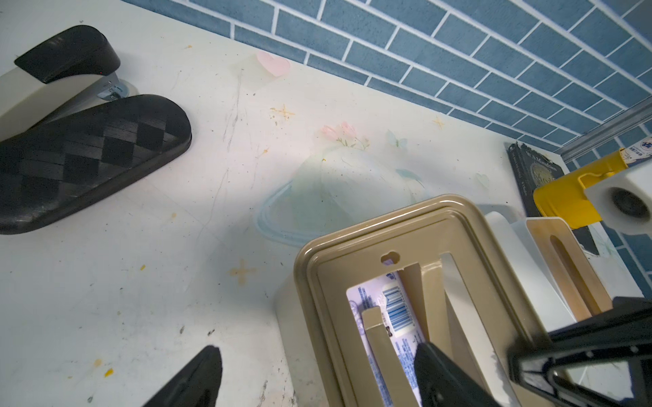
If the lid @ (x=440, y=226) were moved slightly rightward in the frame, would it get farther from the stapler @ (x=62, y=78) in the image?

yes

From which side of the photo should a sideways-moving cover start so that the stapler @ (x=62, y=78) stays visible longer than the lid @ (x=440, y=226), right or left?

right

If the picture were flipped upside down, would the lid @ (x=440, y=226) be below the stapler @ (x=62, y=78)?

no

